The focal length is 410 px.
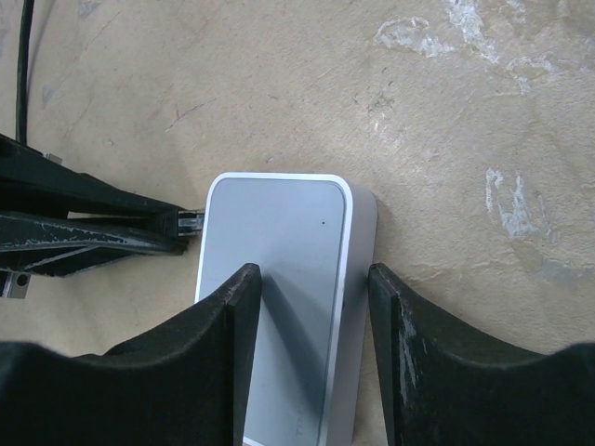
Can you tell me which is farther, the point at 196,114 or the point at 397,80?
the point at 196,114

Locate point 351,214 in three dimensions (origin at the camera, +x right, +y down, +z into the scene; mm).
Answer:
(19, -3, 137)

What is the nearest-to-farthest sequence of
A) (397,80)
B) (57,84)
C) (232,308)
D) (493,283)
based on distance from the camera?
(232,308), (493,283), (397,80), (57,84)

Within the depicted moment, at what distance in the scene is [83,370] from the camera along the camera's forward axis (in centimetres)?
4.3

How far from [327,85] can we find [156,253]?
112 mm

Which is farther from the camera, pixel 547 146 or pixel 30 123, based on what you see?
pixel 30 123

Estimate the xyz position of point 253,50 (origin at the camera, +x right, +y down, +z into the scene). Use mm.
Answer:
(-21, -84, 198)

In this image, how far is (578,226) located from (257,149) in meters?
0.13

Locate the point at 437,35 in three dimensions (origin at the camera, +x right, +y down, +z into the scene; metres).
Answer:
(0.052, -0.069, 0.147)

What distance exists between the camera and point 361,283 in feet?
0.47

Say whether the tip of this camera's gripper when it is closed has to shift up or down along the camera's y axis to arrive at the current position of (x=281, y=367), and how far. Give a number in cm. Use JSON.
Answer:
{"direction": "down", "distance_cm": 2.3}

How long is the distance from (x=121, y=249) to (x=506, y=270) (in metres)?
0.18

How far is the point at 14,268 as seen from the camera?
0.664 feet

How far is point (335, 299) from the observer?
5.35 inches

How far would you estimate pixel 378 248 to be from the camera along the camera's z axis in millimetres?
153

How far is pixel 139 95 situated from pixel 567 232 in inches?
9.09

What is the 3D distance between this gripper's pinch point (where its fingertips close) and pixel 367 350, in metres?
0.03

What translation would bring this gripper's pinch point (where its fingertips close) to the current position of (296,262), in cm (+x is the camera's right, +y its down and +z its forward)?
(-0.6, -1.4, -0.2)

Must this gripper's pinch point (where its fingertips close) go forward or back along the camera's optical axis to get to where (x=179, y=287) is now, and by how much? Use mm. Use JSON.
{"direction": "forward", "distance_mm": 64}

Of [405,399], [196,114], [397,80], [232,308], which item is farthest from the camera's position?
[196,114]

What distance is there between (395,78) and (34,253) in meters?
0.18

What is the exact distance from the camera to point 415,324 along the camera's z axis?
0.304ft

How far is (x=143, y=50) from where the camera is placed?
247 mm

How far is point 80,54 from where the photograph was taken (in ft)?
0.94

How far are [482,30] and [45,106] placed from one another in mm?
307

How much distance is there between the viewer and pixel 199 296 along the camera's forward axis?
168 mm

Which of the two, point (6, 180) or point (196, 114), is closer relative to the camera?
point (6, 180)
